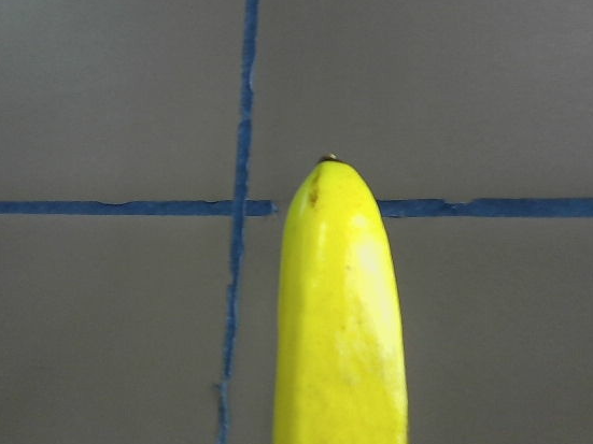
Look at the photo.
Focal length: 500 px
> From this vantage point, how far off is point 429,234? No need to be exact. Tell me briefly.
It's about 27 cm away.
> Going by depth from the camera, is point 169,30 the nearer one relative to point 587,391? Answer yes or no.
No
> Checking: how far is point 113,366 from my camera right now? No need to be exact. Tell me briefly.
Approximately 33 cm.
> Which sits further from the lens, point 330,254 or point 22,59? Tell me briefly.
The more distant is point 22,59.
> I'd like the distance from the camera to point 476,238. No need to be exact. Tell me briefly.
Looks like 27 cm.
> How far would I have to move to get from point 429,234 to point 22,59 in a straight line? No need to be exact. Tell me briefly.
Somewhere around 36 cm.
